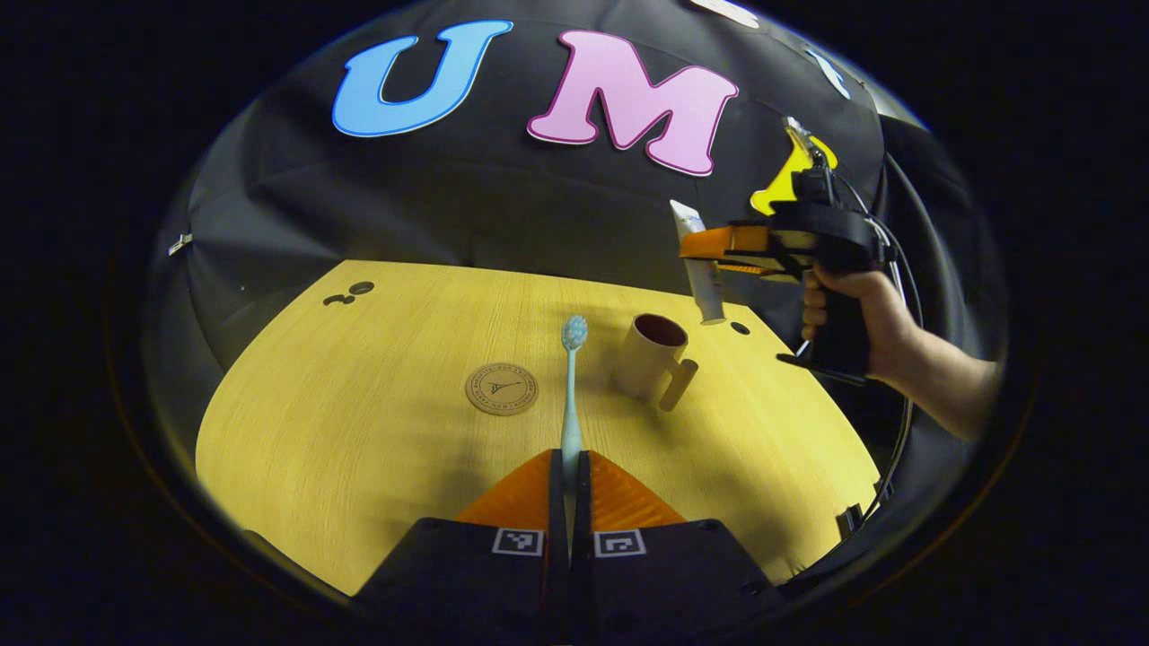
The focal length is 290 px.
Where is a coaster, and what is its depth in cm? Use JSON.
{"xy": [502, 388], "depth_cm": 33.1}
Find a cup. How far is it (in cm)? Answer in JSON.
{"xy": [653, 357], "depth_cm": 32.1}
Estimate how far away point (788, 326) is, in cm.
72.9
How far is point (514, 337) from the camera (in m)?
0.420
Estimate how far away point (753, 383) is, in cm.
41.3
